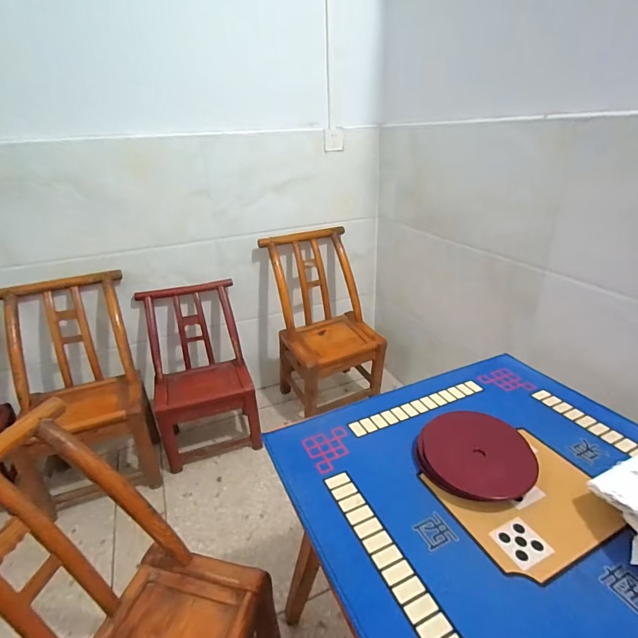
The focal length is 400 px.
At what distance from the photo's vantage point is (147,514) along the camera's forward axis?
813mm

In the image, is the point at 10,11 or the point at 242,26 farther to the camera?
the point at 242,26

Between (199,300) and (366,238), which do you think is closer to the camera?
(199,300)

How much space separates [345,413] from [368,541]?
0.989 feet

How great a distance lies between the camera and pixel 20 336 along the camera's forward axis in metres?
1.404

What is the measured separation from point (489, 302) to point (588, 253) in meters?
0.377

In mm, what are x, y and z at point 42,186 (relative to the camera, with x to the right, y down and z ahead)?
(-906, -434, 1294)

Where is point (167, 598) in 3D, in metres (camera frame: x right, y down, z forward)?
(-0.308, 0.568, 0.803)

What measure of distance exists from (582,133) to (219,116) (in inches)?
46.61

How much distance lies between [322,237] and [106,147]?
90.7cm

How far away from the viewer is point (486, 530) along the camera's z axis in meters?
0.599

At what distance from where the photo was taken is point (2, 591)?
0.613 m

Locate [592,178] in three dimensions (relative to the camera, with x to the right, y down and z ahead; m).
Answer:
(0.694, -0.358, 1.003)

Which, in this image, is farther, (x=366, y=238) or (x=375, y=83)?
(x=366, y=238)

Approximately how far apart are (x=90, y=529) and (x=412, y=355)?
1.486 metres

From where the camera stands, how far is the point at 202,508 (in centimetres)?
141.2

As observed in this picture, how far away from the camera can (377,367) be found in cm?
182.1

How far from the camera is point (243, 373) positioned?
5.530 ft

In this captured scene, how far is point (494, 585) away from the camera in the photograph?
531 millimetres

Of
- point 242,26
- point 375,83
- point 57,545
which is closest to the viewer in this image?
point 57,545

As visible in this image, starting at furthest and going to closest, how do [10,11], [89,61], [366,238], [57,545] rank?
[366,238]
[89,61]
[10,11]
[57,545]

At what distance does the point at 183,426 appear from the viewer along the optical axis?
1809 millimetres

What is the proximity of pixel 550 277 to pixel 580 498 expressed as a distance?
707 millimetres
